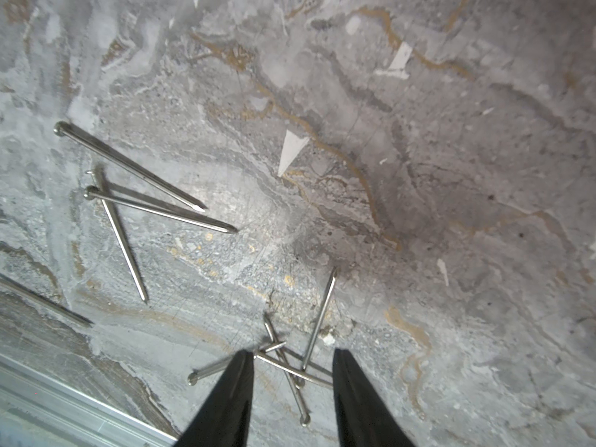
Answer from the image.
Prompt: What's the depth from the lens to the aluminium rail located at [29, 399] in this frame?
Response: About 20.9cm.

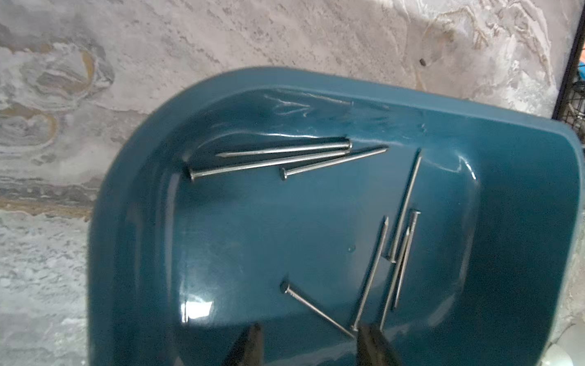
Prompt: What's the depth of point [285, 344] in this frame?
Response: About 17.0cm.

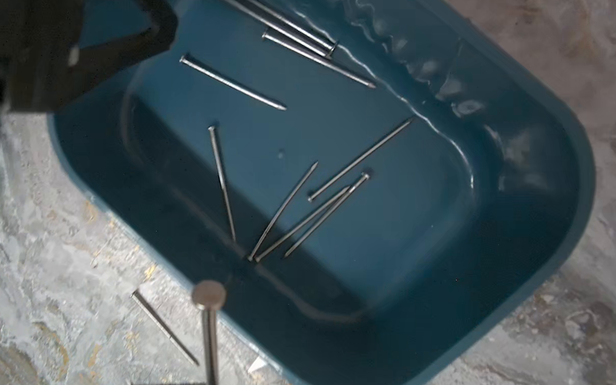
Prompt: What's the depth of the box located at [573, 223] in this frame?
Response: About 17.6cm.

